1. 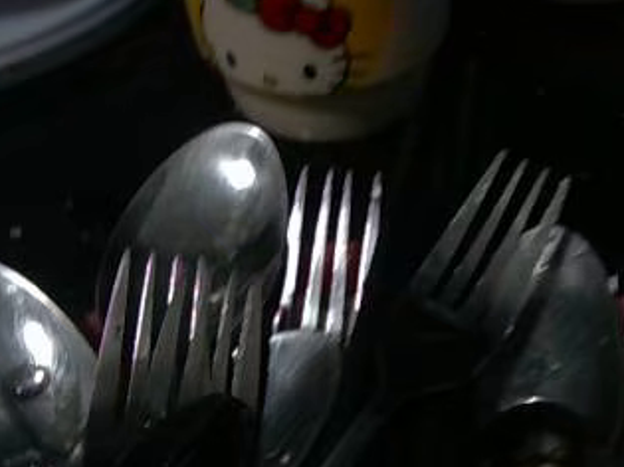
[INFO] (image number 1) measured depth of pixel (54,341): 7.2 inches.
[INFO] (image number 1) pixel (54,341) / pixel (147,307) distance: 0.8 inches.
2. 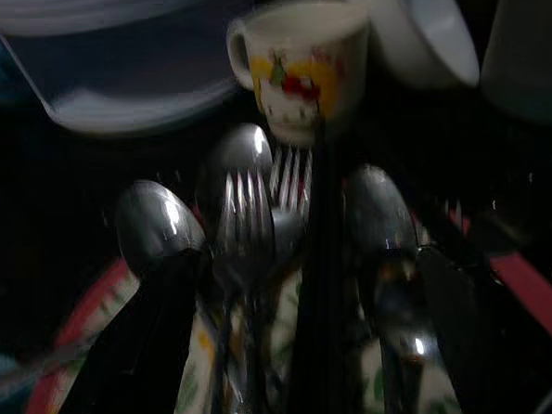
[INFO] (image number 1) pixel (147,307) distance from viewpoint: 7.2 inches.
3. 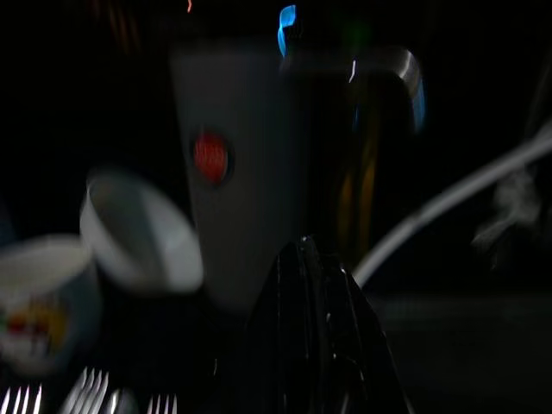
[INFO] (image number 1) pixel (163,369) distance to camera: 6.7 inches.
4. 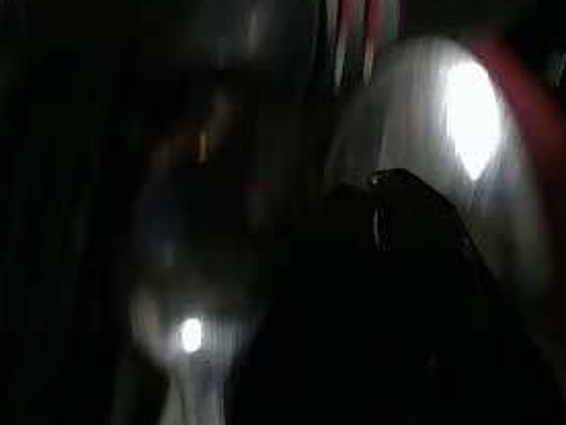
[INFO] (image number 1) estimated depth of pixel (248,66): 9.4 inches.
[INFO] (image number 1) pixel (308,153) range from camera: 9.9 inches.
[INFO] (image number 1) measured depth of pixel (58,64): 11.8 inches.
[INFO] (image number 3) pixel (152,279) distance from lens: 12.5 inches.
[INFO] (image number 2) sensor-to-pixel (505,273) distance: 6.2 inches.
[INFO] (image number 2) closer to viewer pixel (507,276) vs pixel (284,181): Pixel (507,276).
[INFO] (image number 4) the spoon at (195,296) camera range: 5.2 inches.
